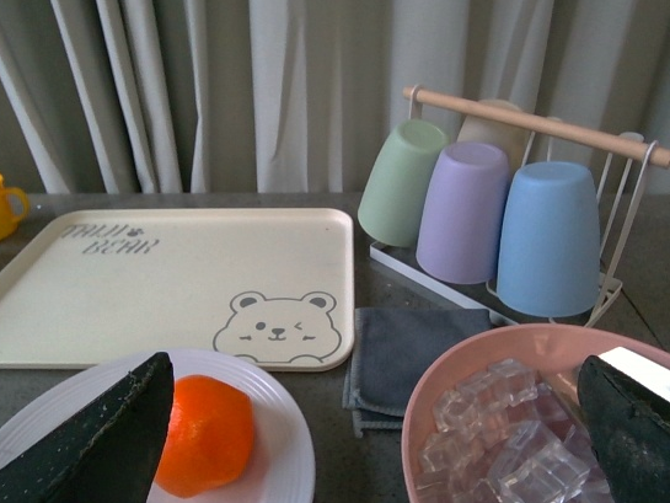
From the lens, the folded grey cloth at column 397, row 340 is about 426 mm away.
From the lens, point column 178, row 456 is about 275 mm away.
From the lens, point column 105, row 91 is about 629 mm away.
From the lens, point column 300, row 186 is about 699 mm away.
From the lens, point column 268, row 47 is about 575 mm away.
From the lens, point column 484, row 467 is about 281 mm away.
